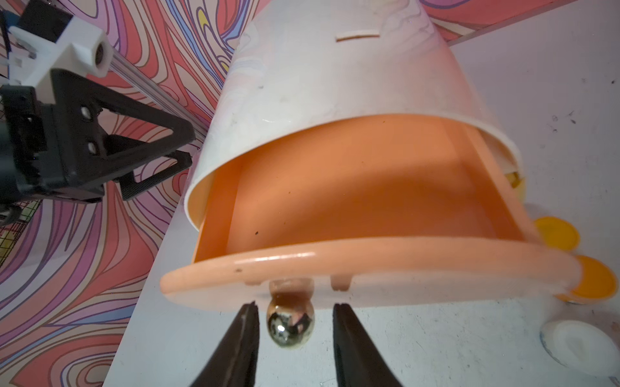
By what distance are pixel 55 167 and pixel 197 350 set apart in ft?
1.271

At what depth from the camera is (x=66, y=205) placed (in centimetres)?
50.0

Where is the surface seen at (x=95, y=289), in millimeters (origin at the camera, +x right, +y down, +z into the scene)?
(-508, 225, 541)

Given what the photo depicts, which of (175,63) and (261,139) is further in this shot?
(175,63)

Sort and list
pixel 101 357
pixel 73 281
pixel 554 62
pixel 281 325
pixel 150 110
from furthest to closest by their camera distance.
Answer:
pixel 101 357, pixel 73 281, pixel 554 62, pixel 150 110, pixel 281 325

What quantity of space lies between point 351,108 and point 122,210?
712 mm

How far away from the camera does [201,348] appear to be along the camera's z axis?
0.394 m

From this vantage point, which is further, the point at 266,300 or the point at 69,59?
the point at 69,59

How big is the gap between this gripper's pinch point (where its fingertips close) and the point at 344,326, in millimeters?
21

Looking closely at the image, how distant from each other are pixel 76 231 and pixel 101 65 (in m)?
0.501

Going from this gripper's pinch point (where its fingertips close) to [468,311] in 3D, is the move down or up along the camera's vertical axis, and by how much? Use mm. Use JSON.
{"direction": "down", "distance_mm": 65}

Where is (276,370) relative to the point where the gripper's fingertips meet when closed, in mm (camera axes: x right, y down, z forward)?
(-33, 184, 212)

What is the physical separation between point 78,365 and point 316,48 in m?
0.797

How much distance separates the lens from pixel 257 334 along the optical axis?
78 millimetres

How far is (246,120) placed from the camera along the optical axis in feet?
0.408

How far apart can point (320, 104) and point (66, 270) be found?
70.2cm

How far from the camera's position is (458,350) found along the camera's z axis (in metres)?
0.219

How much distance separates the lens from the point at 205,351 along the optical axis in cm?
38.6

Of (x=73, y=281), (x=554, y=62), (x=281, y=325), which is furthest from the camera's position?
(x=73, y=281)

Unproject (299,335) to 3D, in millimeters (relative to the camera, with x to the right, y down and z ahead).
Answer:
(0, 57, 93)

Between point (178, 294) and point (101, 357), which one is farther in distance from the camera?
point (101, 357)

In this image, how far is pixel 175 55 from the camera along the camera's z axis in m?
0.573

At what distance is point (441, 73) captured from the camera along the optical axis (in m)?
0.113

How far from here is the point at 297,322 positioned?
0.303 ft

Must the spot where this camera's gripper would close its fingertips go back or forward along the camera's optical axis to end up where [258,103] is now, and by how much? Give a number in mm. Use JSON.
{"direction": "forward", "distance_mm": 31}

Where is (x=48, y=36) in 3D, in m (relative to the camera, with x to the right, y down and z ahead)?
(-0.199, -0.116, 0.172)

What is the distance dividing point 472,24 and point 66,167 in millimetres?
568
